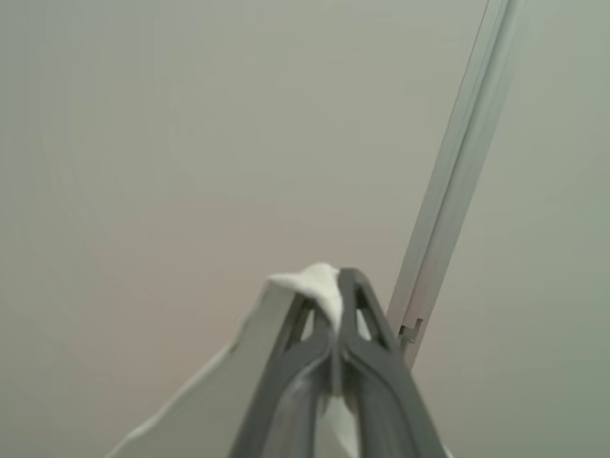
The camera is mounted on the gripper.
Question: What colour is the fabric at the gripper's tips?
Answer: White or off-white

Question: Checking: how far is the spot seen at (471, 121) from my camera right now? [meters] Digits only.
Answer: 0.538

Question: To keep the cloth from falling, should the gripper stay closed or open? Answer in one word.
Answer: Closed

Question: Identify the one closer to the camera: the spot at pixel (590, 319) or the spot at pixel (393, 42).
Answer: spot at pixel (393, 42)

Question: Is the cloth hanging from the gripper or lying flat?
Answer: It is hanging from the tips of the gripper.

